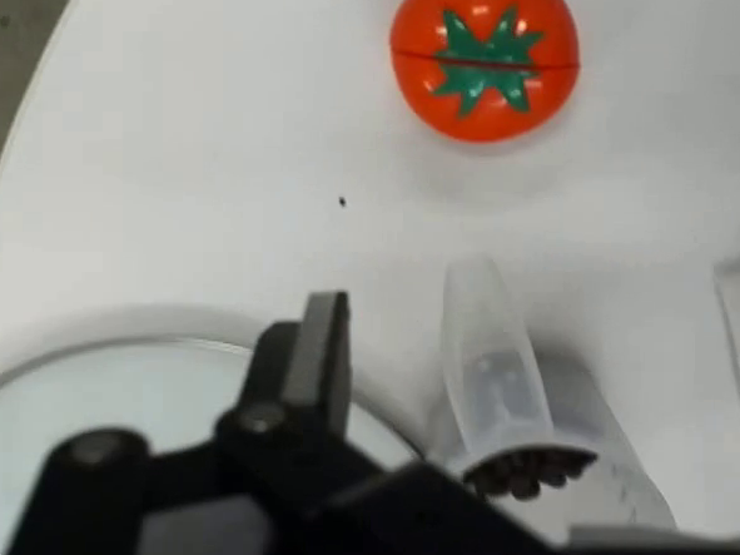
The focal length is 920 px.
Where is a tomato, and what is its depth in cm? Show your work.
Location: (481, 31)
Edge pixels: (395, 72), (573, 27)
Apparent size = √((573 − 395)² + (72 − 27)²) = 184 px
Actual size ≈ 5.8 cm
Depth = focal length × actual size / apparent size = 920 × 5.8 / 184 = 29.0 cm
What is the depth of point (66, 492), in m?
0.10
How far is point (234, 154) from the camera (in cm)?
33.6
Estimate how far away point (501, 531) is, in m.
0.09
